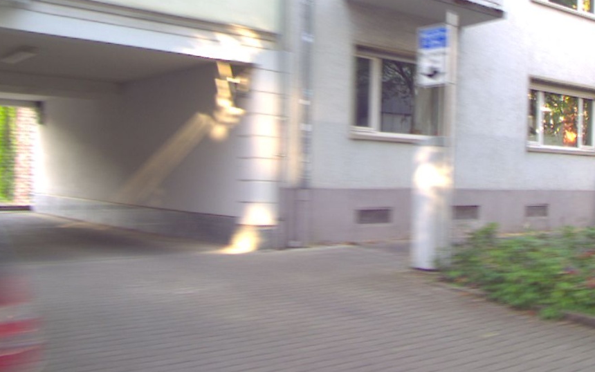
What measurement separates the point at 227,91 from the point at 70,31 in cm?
289

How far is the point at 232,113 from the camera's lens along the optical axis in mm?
10821

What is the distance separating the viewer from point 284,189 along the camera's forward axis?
10277mm

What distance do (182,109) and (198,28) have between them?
277cm

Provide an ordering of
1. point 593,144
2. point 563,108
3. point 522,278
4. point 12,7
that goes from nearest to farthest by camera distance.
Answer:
point 522,278, point 12,7, point 593,144, point 563,108

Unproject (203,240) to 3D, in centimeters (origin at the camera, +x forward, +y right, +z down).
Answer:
(1117, -150, 84)

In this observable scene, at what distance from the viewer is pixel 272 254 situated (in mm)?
9505

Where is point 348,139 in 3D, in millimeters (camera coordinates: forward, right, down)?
(11249, 841, -740)

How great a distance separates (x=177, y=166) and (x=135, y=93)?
7.51 ft

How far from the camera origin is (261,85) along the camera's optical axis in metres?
10.2

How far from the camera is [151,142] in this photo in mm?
13168

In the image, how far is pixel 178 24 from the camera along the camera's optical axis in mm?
9359

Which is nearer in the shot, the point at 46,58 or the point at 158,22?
the point at 158,22

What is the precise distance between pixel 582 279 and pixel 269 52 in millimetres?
5569

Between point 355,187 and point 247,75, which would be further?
point 355,187

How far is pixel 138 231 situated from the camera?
13042mm

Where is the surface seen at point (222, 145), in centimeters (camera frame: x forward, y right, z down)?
(1107, -120, -62)

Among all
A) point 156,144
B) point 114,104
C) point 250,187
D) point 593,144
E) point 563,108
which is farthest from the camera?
point 563,108

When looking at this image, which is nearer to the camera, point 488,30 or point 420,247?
point 420,247

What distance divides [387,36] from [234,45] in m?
3.09

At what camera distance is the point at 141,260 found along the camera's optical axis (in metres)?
8.74

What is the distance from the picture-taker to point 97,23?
872 cm

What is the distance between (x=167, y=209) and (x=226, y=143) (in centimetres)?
229
